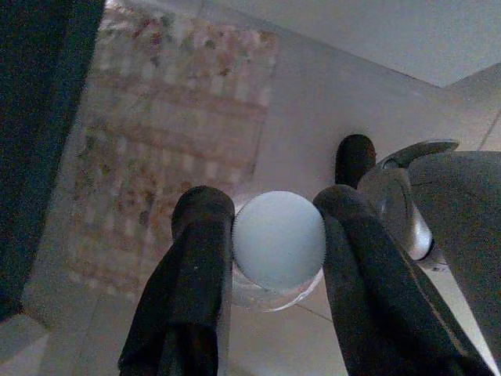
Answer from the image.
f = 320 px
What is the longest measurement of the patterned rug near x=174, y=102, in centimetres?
Roughly 64.3 centimetres at its longest.
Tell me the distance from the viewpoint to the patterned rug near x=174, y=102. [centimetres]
Roughly 66.9 centimetres from the viewpoint.
